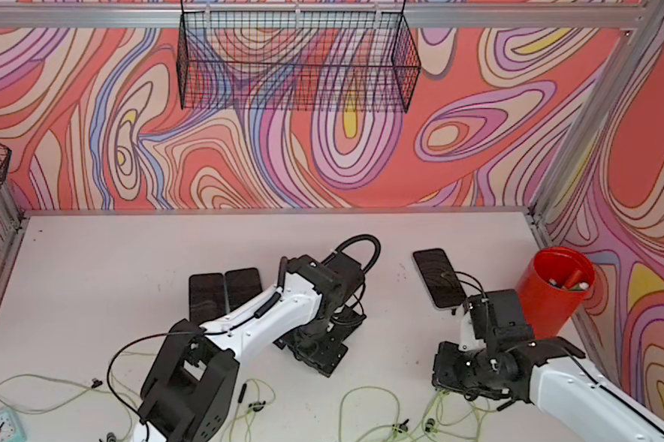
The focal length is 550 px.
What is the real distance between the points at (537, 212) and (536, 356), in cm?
74.1
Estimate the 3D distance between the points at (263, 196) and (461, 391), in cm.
62.8
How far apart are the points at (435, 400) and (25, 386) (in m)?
0.709
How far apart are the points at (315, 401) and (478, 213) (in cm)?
62.8
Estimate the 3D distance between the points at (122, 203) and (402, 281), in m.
0.633
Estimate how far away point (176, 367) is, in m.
0.628
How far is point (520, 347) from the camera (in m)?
0.638
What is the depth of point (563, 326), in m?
1.006
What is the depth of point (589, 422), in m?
0.543
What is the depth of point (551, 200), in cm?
121.8
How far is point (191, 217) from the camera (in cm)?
126.9
